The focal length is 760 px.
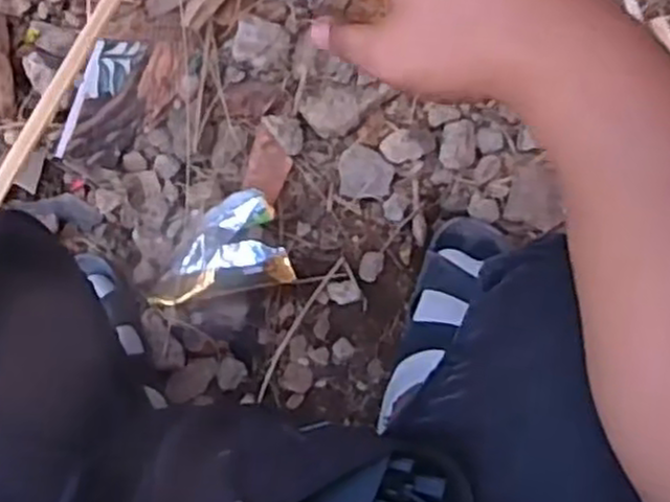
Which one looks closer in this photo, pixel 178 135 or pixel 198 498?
pixel 198 498

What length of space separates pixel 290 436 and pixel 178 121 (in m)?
0.444

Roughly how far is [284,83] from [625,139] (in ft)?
1.683

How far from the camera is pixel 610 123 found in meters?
0.315

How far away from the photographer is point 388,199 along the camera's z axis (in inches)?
31.45

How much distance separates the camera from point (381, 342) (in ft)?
2.613

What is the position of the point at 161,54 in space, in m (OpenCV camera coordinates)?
(-0.178, -0.193, 0.767)

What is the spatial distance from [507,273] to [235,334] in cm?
39.6

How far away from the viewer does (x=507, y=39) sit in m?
0.329

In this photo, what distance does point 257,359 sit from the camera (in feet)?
2.577

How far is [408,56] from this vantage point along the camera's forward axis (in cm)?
34.8

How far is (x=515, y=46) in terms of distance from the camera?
0.328 meters

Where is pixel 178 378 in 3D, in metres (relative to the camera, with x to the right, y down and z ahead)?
(-0.166, 0.134, 0.768)

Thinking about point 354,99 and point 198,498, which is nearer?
point 198,498

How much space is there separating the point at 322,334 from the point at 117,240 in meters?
0.239

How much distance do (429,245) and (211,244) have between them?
0.223 metres

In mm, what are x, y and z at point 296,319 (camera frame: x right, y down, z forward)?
(-44, 74, 792)

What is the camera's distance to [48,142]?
0.765 m

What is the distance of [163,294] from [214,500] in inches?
17.09

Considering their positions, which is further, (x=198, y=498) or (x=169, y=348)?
(x=169, y=348)

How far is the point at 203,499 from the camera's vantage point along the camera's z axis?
342 mm
